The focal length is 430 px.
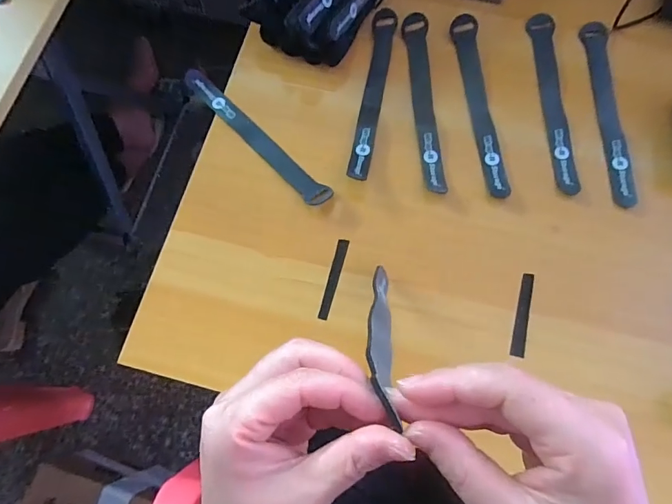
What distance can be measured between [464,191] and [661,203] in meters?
0.182

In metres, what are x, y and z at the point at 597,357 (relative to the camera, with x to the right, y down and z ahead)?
(0.214, 0.085, 0.349)

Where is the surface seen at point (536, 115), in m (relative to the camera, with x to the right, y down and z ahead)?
(0.199, -0.136, 0.420)

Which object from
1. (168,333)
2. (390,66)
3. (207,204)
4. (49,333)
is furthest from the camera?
(49,333)

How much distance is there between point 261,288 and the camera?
0.378 metres

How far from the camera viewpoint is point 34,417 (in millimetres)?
722

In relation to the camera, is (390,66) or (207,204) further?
(390,66)

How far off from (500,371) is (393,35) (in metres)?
0.404

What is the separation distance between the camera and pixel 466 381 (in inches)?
6.53

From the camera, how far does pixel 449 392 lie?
168 mm

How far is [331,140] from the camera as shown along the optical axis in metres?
0.435

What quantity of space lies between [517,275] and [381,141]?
178 millimetres

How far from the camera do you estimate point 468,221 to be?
39.3cm

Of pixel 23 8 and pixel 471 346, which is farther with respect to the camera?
pixel 23 8

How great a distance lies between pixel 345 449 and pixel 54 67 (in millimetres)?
724

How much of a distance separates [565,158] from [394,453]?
0.348 m

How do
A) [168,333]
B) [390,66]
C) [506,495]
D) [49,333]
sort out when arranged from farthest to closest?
[49,333]
[390,66]
[168,333]
[506,495]

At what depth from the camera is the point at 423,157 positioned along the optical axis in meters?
0.410

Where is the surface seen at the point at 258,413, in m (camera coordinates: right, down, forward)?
(-0.032, 0.067, 0.181)

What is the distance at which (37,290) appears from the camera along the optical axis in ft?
2.957

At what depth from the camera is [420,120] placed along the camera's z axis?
0.426 m

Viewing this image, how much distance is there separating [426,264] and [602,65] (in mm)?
291

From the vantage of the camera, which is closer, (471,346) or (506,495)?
(506,495)
